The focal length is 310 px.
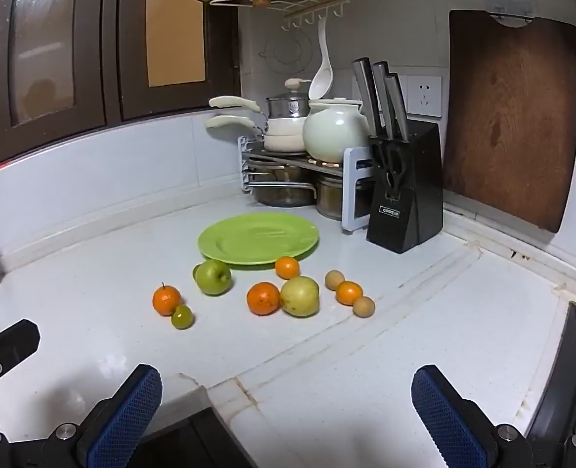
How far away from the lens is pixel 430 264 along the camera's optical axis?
48.3cm

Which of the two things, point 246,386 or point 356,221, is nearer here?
point 246,386

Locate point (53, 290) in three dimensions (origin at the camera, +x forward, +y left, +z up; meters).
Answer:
(0.441, 0.439, -0.089)

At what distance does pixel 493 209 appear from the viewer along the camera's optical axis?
521 millimetres

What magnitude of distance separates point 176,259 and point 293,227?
9.20 inches

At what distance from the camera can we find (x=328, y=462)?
0.194 m

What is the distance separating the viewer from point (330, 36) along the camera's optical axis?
712mm

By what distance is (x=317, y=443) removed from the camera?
212 millimetres

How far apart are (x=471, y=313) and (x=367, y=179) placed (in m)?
0.324

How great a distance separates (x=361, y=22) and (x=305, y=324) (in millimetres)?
724

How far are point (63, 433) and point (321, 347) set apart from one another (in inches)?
11.66

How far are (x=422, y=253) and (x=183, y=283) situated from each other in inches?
16.49

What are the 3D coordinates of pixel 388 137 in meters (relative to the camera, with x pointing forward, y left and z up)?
(0.462, -0.162, 0.160)

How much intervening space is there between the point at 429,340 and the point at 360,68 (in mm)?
398

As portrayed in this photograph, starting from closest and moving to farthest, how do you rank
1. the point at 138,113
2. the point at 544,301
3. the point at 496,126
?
the point at 544,301, the point at 496,126, the point at 138,113

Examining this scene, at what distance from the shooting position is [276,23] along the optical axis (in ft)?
2.325

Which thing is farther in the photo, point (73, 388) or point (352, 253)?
point (352, 253)

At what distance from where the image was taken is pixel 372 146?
19.21 inches

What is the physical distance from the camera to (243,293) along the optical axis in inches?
16.65

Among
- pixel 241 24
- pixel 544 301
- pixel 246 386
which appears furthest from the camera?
pixel 241 24

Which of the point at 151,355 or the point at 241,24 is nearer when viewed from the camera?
the point at 151,355

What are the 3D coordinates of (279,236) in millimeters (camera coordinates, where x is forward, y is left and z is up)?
(586, 16, -5)

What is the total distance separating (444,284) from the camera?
1.405 feet
